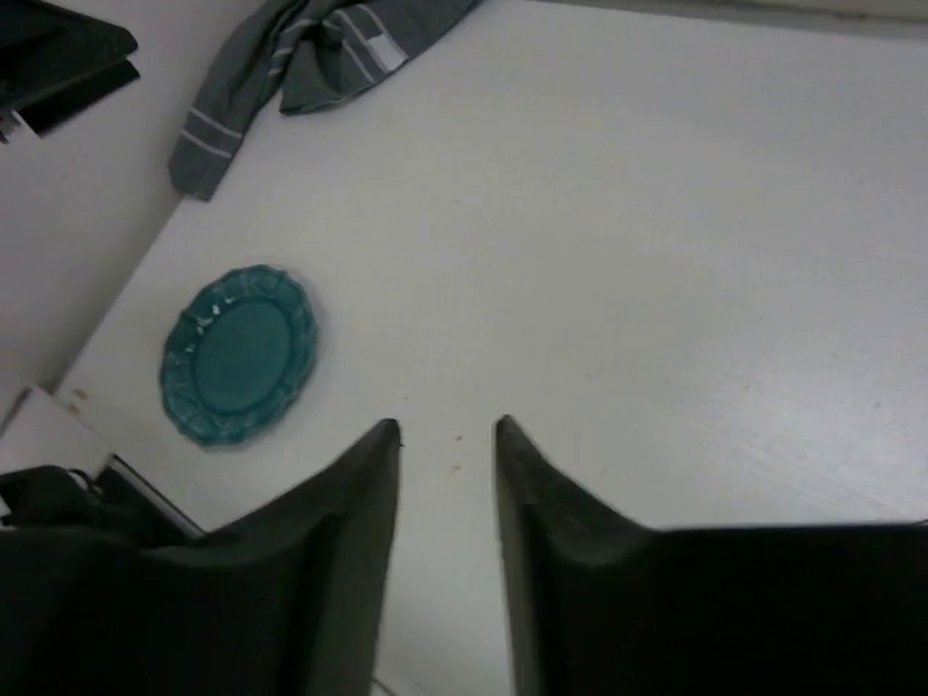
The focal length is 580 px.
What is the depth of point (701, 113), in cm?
53.6
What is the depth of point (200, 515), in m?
0.585
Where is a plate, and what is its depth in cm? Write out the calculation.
Position in the image: (239, 348)
Opposite edges: (180, 430), (296, 281)
Size in pixels = √((296 - 180)² + (430 - 281)²) = 189 px
Physical size ≈ 19.9 cm
Depth = focal length × physical size / size in pixels = 580 × 19.9 / 189 = 61.1 cm
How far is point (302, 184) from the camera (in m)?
0.692
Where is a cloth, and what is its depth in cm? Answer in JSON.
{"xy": [326, 51], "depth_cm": 72.5}
